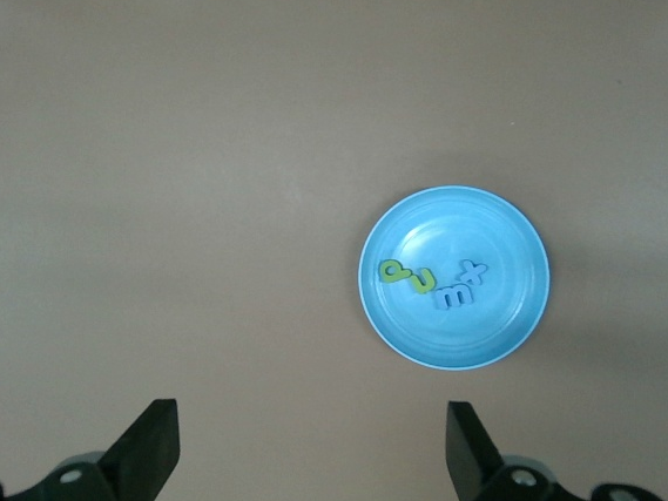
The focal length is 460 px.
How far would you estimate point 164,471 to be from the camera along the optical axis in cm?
14.1

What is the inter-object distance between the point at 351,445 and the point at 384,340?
0.15 m

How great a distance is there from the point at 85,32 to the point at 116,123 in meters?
0.12

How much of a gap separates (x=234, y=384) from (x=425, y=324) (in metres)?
0.25

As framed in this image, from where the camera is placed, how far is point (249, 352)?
0.57m

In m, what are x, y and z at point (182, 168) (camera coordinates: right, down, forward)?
(-0.189, -0.103, 0.571)

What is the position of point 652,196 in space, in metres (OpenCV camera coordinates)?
(0.329, -0.056, 0.462)

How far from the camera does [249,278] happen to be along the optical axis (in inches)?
22.11

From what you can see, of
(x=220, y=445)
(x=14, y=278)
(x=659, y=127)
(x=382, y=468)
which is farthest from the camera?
(x=14, y=278)

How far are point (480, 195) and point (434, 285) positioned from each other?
0.11 metres

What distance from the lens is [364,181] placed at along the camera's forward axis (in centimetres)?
52.4

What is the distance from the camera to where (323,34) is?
0.52 metres

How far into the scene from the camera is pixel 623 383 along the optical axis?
47.8 cm

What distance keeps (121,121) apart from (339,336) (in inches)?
15.30

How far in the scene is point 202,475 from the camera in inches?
23.39

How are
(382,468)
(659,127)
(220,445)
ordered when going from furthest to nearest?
(220,445) → (382,468) → (659,127)

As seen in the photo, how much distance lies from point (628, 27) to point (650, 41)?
2.6 centimetres

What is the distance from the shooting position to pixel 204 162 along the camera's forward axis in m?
0.56

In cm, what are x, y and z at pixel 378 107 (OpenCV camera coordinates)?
(5.1, -16.2, 51.5)

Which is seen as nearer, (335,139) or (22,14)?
(335,139)

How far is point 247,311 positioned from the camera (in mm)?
565

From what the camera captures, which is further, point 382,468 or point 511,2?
point 382,468
